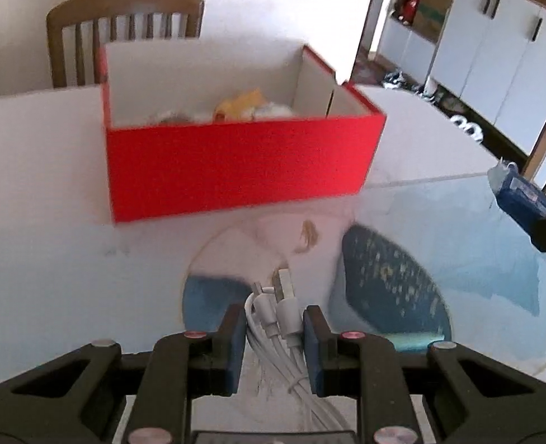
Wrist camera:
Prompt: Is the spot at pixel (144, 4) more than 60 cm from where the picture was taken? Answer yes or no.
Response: Yes

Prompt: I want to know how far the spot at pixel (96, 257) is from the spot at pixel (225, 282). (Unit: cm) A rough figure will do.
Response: 12 cm

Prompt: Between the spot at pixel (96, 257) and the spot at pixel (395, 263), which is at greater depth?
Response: The spot at pixel (395, 263)

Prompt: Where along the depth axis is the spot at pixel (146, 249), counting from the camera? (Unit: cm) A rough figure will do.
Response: 37 cm

